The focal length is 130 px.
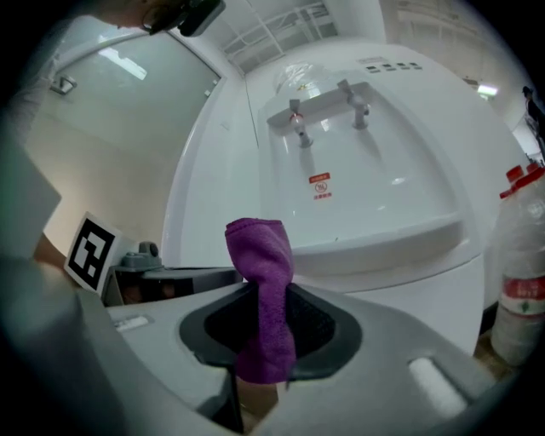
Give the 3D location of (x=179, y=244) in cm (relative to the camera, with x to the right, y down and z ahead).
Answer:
(-38.3, 11.2, 44.9)

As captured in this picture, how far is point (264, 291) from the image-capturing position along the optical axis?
9.0 centimetres

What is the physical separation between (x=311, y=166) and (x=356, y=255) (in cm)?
16.7

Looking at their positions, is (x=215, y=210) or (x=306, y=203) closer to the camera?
(x=306, y=203)

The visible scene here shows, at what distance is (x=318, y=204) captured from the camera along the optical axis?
190 millimetres

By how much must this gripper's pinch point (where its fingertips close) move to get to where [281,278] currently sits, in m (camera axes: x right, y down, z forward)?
(0.013, -0.006, -0.013)

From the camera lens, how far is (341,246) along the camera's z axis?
0.343 feet

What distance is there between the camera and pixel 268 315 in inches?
3.47

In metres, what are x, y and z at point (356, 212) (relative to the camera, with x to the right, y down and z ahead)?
(0.115, -0.007, 0.159)

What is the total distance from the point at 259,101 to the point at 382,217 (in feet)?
3.942

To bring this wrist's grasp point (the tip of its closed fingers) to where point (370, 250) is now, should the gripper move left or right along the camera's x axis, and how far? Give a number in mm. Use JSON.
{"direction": "right", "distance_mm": 90}

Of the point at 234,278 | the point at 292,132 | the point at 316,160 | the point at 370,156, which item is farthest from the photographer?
the point at 292,132

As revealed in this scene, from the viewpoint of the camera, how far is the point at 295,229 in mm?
196

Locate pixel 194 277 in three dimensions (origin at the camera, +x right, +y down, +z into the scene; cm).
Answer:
(-7.1, 5.4, 10.0)

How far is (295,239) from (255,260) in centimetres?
10.7

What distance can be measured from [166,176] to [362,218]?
734 mm

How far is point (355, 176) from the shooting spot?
169 mm

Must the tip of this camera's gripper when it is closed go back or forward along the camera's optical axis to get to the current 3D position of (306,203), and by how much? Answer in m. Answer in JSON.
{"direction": "forward", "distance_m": 0.093}

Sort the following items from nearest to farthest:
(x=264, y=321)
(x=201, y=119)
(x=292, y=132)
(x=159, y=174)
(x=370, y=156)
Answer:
(x=264, y=321), (x=370, y=156), (x=292, y=132), (x=159, y=174), (x=201, y=119)

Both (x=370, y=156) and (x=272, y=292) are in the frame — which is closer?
(x=272, y=292)

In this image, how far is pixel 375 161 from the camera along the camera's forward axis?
0.512 ft

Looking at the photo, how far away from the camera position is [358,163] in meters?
0.171

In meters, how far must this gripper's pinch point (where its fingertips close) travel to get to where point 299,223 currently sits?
0.111

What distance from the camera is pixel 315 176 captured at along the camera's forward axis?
0.203 meters

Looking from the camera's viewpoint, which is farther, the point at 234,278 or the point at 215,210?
the point at 215,210

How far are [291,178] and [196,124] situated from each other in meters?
0.838

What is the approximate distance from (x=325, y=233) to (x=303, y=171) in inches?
4.52
